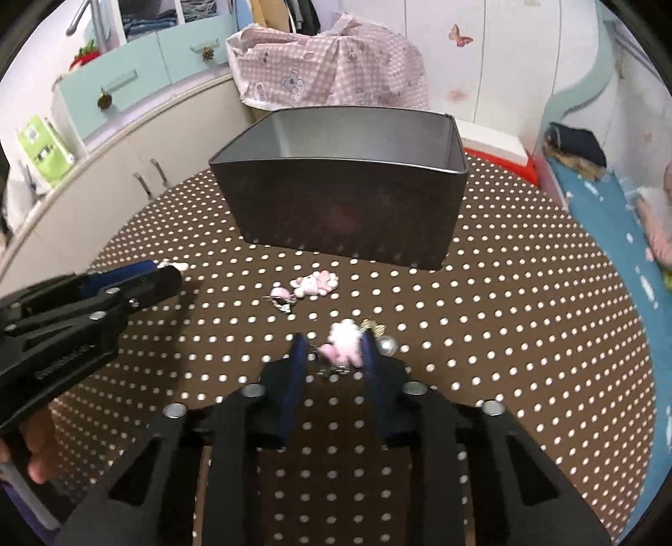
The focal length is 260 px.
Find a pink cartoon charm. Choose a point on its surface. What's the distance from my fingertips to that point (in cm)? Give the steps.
Where the fingertips would meet: at (332, 351), depth ≈ 12.9 cm
Pink cartoon charm: at (320, 283), depth ≈ 14.9 cm
Ahead = object depth - fingertip depth = 14.9 - 12.9 = 2.0 cm
Right of the fingertips ≈ -0.7 cm
Down from the fingertips ≈ -3.5 cm
Total distance = sqrt(ahead^2 + right^2 + down^2) = sqrt(2.0^2 + (-0.7)^2 + (-3.5)^2) = 4.1 cm
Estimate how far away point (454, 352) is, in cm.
12.0
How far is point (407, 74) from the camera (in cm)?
82.0
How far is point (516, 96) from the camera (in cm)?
81.4
